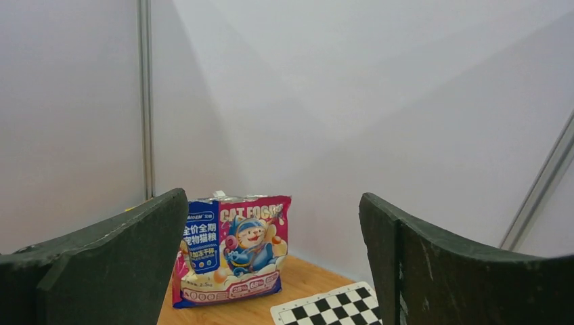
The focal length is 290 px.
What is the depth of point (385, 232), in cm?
10.8
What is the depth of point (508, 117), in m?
0.661
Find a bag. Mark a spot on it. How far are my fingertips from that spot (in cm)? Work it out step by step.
Where the fingertips would meet: pixel (272, 196), depth ~ 14.9 cm
Bag: pixel (232, 253), depth ~ 72.6 cm
Ahead = object depth - fingertip depth = 72.6 - 14.9 = 57.7 cm
Right of the fingertips ~ -12.4 cm
Down from the fingertips ~ 21.4 cm
Straight-line distance = sqrt(ahead**2 + right**2 + down**2) = sqrt(57.7**2 + (-12.4)**2 + 21.4**2) = 62.8 cm
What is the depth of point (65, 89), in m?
0.814
